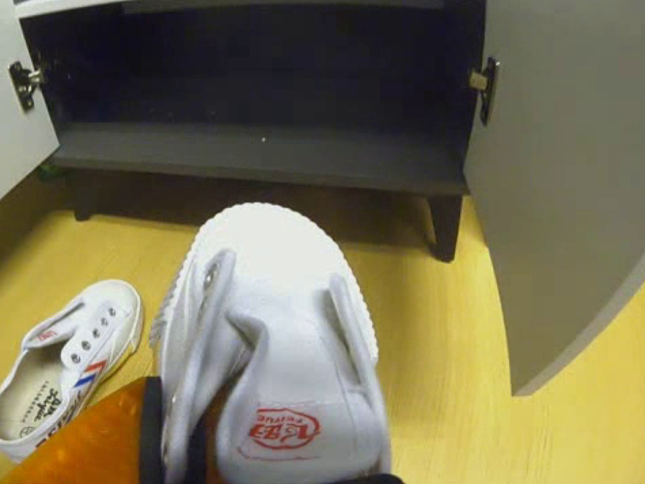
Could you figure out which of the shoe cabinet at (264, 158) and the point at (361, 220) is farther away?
point at (361, 220)
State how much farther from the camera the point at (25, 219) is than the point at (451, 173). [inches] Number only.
3.9
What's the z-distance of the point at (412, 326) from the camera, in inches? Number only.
16.8
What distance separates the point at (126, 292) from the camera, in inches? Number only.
14.9
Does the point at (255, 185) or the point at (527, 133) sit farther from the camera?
point at (255, 185)
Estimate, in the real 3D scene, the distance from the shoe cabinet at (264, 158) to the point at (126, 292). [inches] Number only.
7.9
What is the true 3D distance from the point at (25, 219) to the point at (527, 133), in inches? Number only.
24.0
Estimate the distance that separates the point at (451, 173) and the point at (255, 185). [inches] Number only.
11.3
